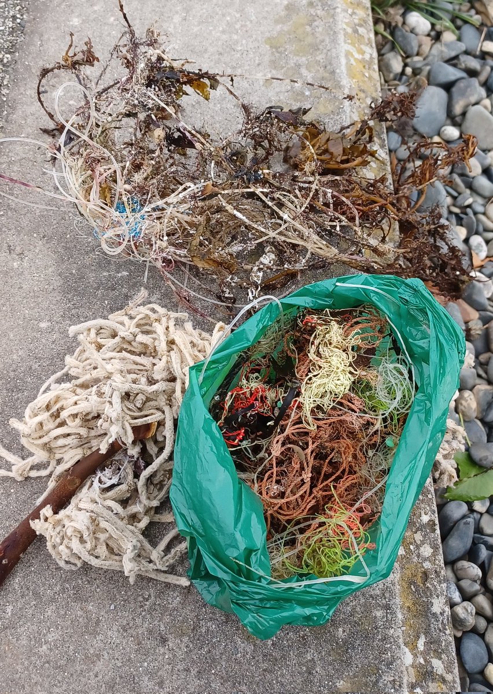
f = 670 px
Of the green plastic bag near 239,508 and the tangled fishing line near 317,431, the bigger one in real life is the green plastic bag.
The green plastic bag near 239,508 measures 215 millimeters across.
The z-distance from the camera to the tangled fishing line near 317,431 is 614 millimeters.
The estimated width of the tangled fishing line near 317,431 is 167 millimeters.
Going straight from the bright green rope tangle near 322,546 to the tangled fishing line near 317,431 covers 101 millimeters.
